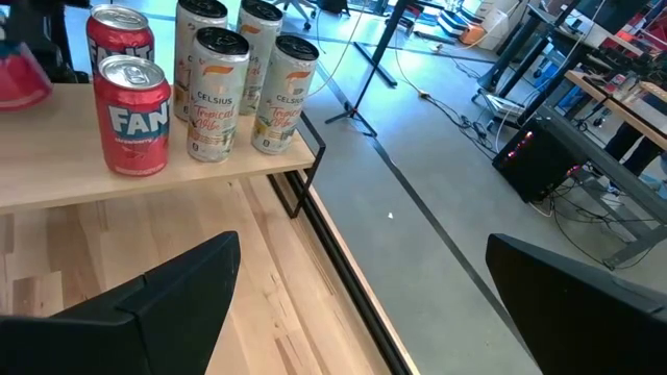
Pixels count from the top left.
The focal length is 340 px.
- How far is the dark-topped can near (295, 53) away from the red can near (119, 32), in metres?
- ~0.188 m
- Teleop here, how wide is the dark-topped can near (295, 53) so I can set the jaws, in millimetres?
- Maybe 50 mm.
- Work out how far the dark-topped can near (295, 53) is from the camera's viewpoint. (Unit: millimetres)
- Roughly 398 mm from the viewpoint.
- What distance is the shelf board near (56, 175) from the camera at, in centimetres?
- About 35.0 cm from the camera.
